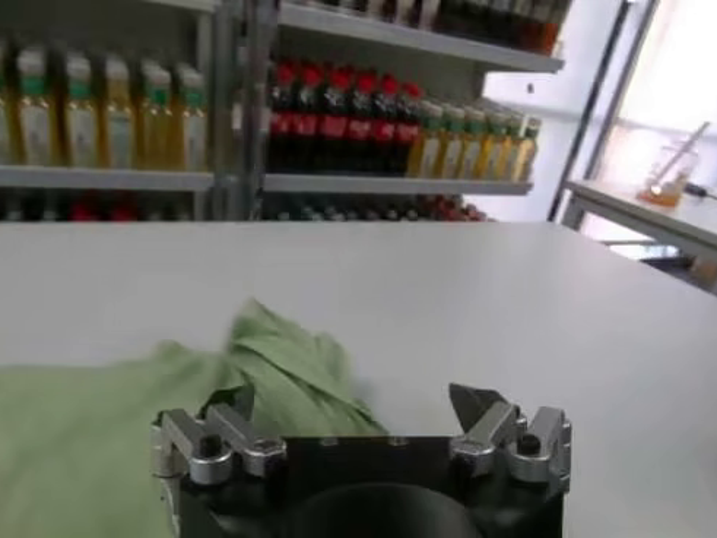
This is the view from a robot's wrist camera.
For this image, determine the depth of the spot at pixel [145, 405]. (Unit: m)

0.286 metres

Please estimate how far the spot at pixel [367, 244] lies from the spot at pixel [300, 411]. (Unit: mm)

351 millimetres

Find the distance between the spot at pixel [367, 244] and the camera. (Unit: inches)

24.8 inches

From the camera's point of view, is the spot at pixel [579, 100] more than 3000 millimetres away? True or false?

false

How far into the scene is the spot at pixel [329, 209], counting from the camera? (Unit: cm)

134.8 centimetres

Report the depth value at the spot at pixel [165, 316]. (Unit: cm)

39.9 centimetres

